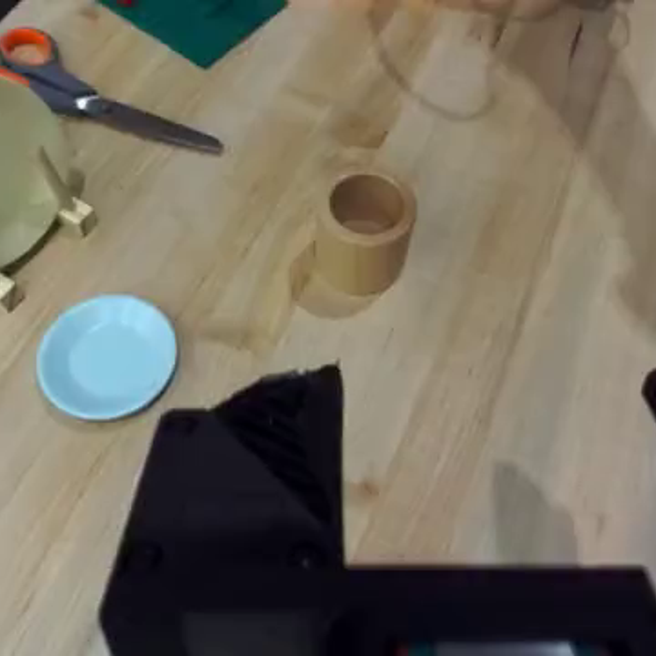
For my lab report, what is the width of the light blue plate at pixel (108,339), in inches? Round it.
roughly 3 inches

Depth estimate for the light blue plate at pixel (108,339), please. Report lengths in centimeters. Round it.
Around 40 centimeters.

